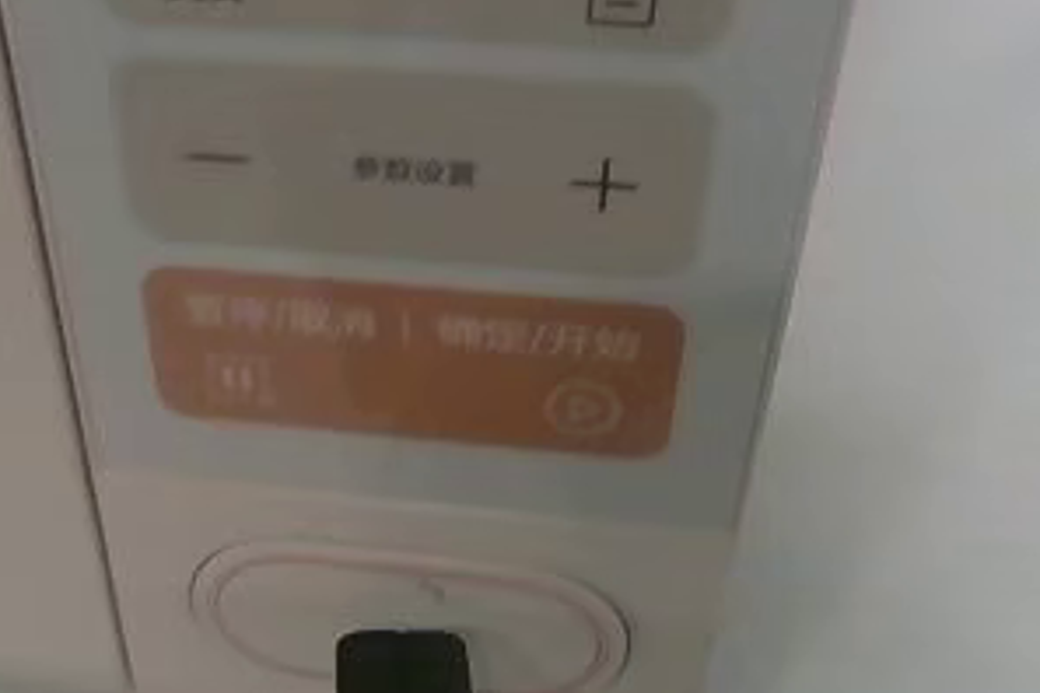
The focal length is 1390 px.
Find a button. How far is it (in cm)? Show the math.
Pixel: (548, 638)
Edge pixels: (192, 596), (623, 647)
Size in the image = √((623 − 192)² + (647 − 596)²) = 434 px
Actual size ≈ 5.6 cm
Depth = focal length × actual size ÷ size in the image = 1390 × 5.6 ÷ 434 = 17.9 cm
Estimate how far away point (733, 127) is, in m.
0.13
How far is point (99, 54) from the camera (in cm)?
13.4
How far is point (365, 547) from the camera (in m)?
0.17
